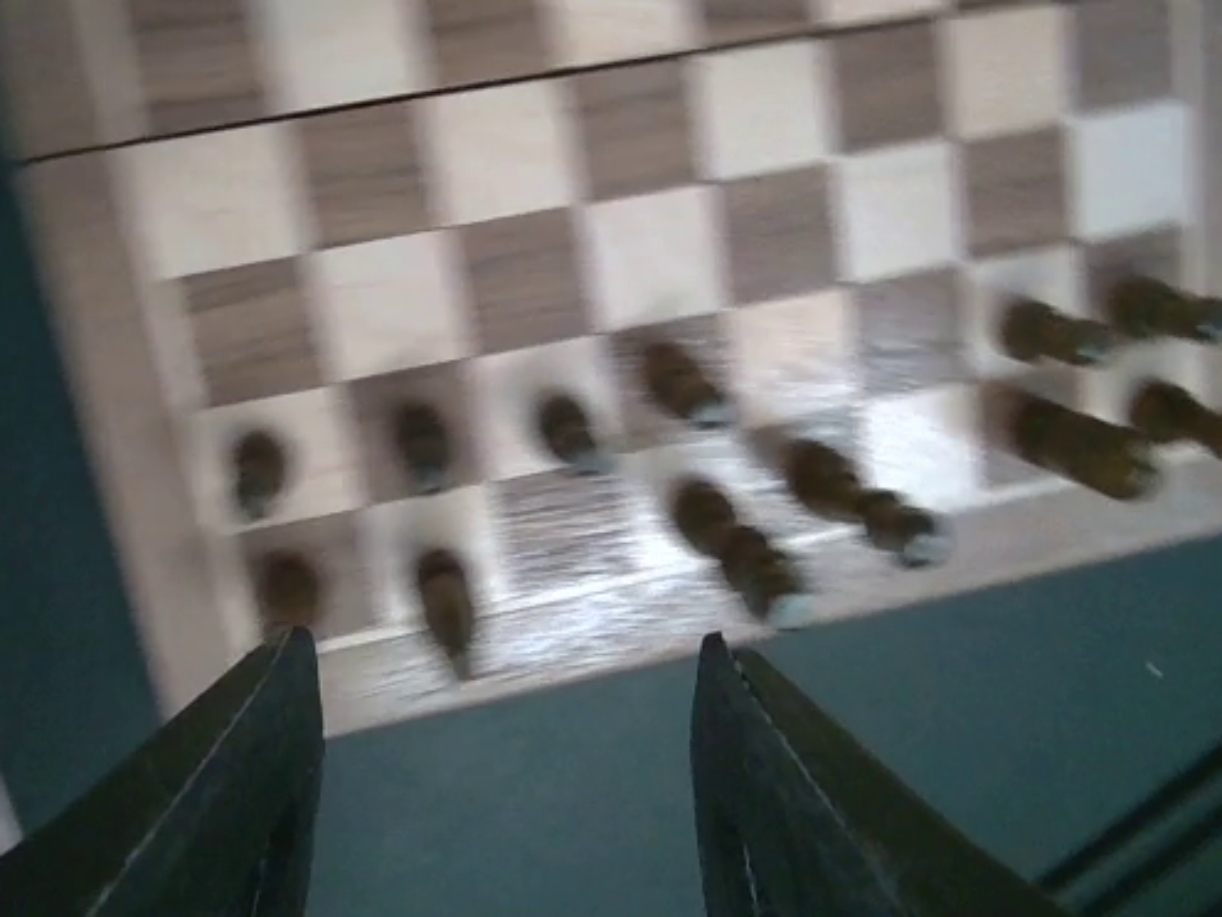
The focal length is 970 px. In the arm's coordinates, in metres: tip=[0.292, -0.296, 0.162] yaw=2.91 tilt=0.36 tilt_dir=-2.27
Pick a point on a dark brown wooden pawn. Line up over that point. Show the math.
Dark brown wooden pawn: at (1149, 306)
Where the gripper would land: (423, 439)
Gap right in the picture ≈ 0.175 m
Gap up in the picture ≈ 0.029 m
Picture right, in the arm's axes = (cos(yaw), sin(yaw)) = (cos(2.91), sin(2.91)) = (-0.973, 0.230)
Picture up, in the arm's axes = (-sin(yaw), cos(yaw)) = (-0.230, -0.973)
Move = gap right × picture right + gap up × picture up = 0.175 × (-0.973, 0.230) + 0.029 × (-0.230, -0.973) = (-0.177, 0.012) m
Target = tip + move = (0.292, -0.296) + (-0.177, 0.012) = (0.115, -0.284) m
Length of the move = √((-0.177)² + 0.012²) = 0.177 m
Lined up to begin with (within 0.02 m)? 0.177 ≥ 0.02, so no
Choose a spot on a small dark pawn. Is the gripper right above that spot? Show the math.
Small dark pawn: at (678, 385)
Where the gripper would land: (423, 439)
Gap right in the picture ≈ 0.056 m
Gap up in the picture ≈ 0.012 m
Picture right, in the arm's axes = (cos(yaw), sin(yaw)) = (cos(2.91), sin(2.91)) = (-0.973, 0.230)
Picture up, in the arm's axes = (-sin(yaw), cos(yaw)) = (-0.230, -0.973)
Move = gap right × picture right + gap up × picture up = 0.056 × (-0.973, 0.230) + 0.012 × (-0.230, -0.973) = (-0.057, 0.001) m
Target = tip + move = (0.292, -0.296) + (-0.057, 0.001) = (0.235, -0.295) m
Length of the move = √((-0.057)² + 0.001²) = 0.057 m
Lined up (within 0.02 m)? 0.057 ≥ 0.02, so no
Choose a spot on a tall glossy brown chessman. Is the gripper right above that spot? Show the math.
Tall glossy brown chessman: at (826, 484)
Where the gripper would land: (423, 439)
Gap right in the picture ≈ 0.093 m
Gap up in the picture ≈ -0.012 m
Picture right, in the arm's axes = (cos(yaw), sin(yaw)) = (cos(2.91), sin(2.91)) = (-0.973, 0.230)
Picture up, in the arm's axes = (-sin(yaw), cos(yaw)) = (-0.230, -0.973)
Move = gap right × picture right + gap up × picture up = 0.093 × (-0.973, 0.230) + (-0.012) × (-0.230, -0.973) = (-0.088, 0.033) m
Target = tip + move = (0.292, -0.296) + (-0.088, 0.033) = (0.204, -0.263) m
Length of the move = √((-0.088)² + 0.033²) = 0.094 m
Lined up (within 0.02 m)? 0.094 ≥ 0.02, so no
